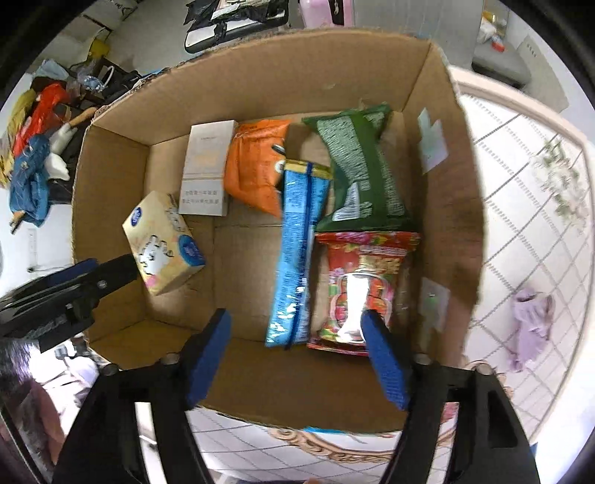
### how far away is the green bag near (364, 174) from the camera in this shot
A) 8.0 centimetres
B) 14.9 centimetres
B

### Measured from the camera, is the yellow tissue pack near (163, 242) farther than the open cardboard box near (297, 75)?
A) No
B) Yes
B

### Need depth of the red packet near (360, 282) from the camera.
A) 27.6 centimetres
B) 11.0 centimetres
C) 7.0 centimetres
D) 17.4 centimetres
D

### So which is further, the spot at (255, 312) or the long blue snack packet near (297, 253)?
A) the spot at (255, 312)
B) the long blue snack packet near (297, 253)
A

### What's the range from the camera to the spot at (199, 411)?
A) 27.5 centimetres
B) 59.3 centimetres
A

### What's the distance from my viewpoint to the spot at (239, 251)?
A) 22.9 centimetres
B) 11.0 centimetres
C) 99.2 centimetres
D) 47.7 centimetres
A

